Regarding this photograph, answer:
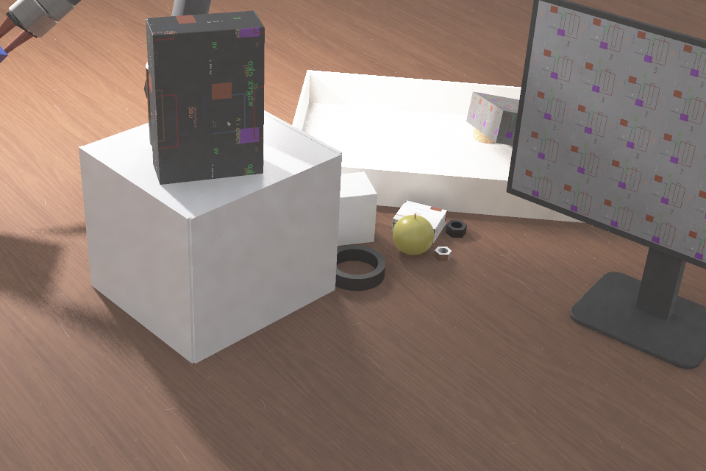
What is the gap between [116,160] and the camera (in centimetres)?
167.9

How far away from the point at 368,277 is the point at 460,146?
1.784 feet

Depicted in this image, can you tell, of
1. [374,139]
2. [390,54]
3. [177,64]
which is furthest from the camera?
[390,54]

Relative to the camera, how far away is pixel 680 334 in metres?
1.797

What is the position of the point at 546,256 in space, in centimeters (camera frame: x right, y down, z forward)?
(33.7, 3.7, 198.4)

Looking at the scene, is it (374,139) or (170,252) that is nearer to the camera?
(170,252)

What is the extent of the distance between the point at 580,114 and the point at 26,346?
0.912 metres

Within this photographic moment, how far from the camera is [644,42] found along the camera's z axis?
1637 millimetres

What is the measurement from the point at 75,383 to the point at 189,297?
8.20 inches

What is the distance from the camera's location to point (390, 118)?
7.847 ft

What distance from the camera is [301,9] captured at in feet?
9.457

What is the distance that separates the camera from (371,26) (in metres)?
2.813

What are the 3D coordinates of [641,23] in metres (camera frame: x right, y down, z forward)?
(0.413, -0.303, 1.629)

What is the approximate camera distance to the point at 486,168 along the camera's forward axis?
2.232m

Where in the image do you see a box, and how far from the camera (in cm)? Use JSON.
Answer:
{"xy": [206, 95], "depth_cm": 157.3}

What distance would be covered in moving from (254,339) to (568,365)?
18.99 inches

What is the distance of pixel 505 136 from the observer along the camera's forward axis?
2100 millimetres

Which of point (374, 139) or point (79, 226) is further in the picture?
point (374, 139)
